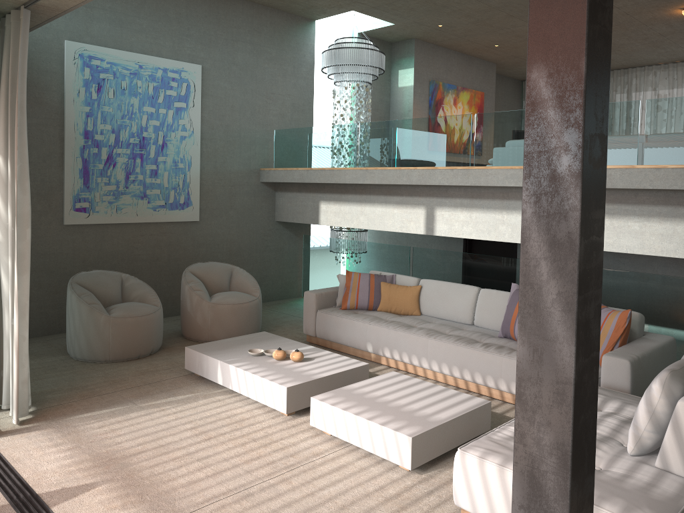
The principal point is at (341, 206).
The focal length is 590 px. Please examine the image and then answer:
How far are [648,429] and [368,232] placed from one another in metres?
6.87

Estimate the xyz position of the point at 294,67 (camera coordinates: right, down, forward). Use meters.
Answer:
(-0.71, -2.10, 8.92)

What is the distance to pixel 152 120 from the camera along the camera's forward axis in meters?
7.30

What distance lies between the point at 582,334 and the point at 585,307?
5 centimetres

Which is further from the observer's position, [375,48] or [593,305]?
[375,48]

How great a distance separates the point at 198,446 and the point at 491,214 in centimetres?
374

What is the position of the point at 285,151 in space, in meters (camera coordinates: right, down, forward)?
(-0.81, -0.79, 8.46)

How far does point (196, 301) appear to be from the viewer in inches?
253

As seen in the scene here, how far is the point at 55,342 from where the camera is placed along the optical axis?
630cm

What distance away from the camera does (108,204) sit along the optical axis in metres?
6.95

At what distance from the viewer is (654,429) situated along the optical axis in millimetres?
2962

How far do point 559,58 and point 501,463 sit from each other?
234 cm

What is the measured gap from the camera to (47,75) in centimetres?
644

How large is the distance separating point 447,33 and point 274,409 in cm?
716

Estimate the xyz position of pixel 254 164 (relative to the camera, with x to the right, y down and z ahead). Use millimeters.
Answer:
(-1250, -607, 8465)

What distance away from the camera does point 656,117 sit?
16.4 ft

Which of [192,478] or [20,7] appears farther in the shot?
[20,7]

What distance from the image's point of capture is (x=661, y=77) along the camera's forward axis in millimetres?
11610

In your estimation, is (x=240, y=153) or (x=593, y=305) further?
(x=240, y=153)

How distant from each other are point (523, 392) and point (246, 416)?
357cm

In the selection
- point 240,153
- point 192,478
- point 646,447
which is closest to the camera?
point 646,447

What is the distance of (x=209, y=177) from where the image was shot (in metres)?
7.94

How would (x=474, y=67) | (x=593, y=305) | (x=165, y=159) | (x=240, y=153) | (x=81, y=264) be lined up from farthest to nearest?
(x=474, y=67) → (x=240, y=153) → (x=165, y=159) → (x=81, y=264) → (x=593, y=305)
